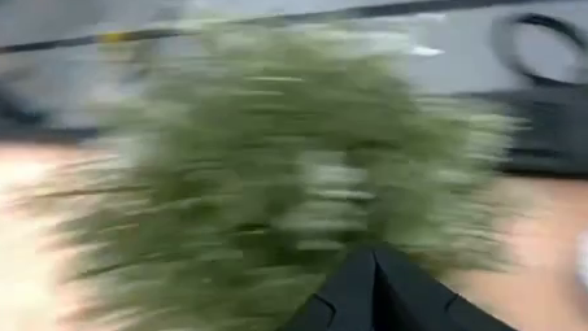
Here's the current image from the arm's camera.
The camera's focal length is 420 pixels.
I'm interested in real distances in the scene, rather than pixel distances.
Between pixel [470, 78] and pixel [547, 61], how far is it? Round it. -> 0.23 meters
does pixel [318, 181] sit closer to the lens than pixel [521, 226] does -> yes
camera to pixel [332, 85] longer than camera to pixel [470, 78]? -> no
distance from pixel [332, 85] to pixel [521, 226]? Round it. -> 0.18 meters
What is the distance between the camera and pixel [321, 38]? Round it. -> 0.19 meters
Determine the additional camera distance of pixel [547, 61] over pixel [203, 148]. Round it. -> 1.05 meters
